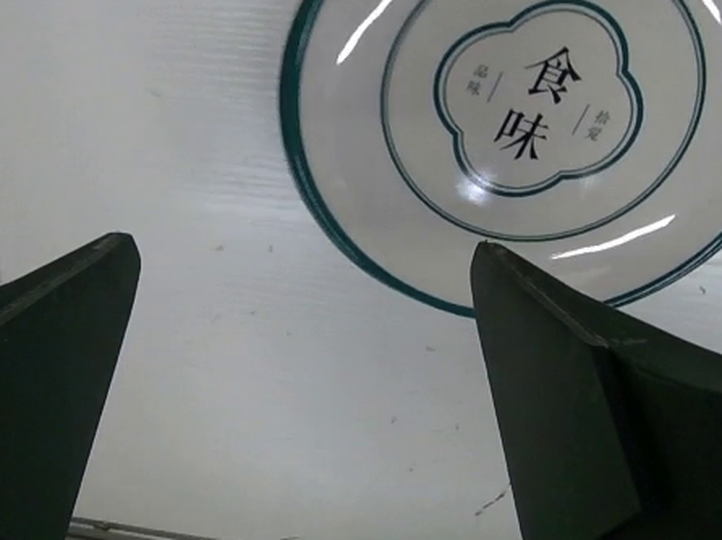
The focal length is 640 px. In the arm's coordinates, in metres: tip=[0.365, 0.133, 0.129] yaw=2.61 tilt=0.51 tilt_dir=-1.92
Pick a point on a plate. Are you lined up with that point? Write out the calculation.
Plate: pixel (549, 57)
Spot straight below the gripper: (340, 116)
Gap right in the picture ≈ 0.078 m
Gap up in the picture ≈ 0.026 m
Picture right, in the arm's axes = (cos(yaw), sin(yaw)) = (cos(2.61), sin(2.61)) = (-0.862, 0.507)
Picture up, in the arm's axes = (-sin(yaw), cos(yaw)) = (-0.507, -0.862)
Move = gap right × picture right + gap up × picture up = 0.078 × (-0.862, 0.507) + 0.026 × (-0.507, -0.862) = (-0.080, 0.017) m
New position = tip + move = (0.365, 0.133) + (-0.080, 0.017) = (0.285, 0.150) m
Length of the move = √((-0.080)² + 0.017²) = 0.082 m
Lined up (within 0.02 m)? 0.082 ≥ 0.02, so no
